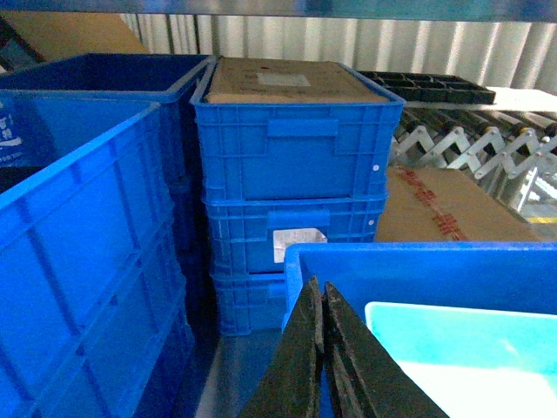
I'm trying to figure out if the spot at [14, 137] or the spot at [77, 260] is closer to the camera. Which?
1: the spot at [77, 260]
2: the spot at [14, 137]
1
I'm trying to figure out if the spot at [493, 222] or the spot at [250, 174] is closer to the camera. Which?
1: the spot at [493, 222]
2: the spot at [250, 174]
2
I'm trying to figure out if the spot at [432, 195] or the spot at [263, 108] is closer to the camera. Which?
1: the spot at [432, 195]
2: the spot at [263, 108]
2
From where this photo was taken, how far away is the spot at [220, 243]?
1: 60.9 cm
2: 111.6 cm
1
